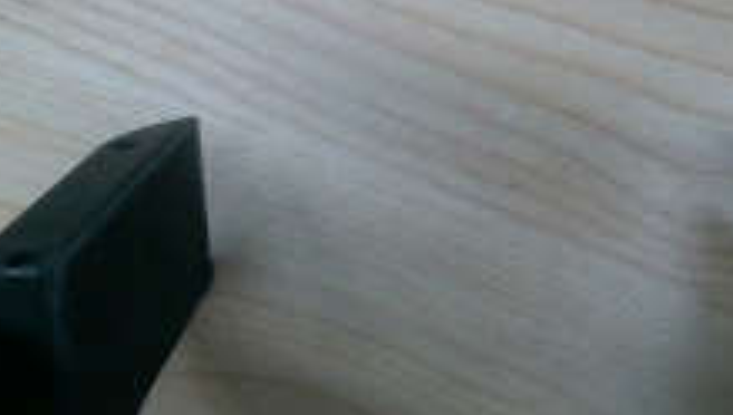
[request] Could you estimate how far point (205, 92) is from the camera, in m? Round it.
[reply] 0.12 m.
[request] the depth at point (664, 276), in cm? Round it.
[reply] 10 cm.
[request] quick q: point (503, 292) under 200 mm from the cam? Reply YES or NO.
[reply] YES.
